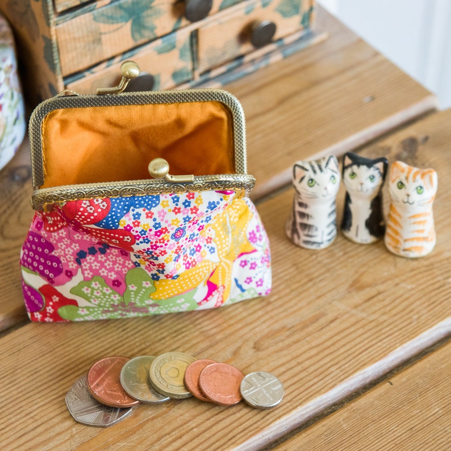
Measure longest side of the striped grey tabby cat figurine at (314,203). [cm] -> 4.7 centimetres
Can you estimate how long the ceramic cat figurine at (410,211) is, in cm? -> 4.8 centimetres
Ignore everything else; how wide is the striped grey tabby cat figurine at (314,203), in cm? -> 2.2 centimetres
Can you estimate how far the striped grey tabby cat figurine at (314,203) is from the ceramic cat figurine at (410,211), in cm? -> 5.0 centimetres
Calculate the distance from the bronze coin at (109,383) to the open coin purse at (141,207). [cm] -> 9.3 centimetres
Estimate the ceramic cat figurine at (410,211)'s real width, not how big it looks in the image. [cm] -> 2.3 centimetres
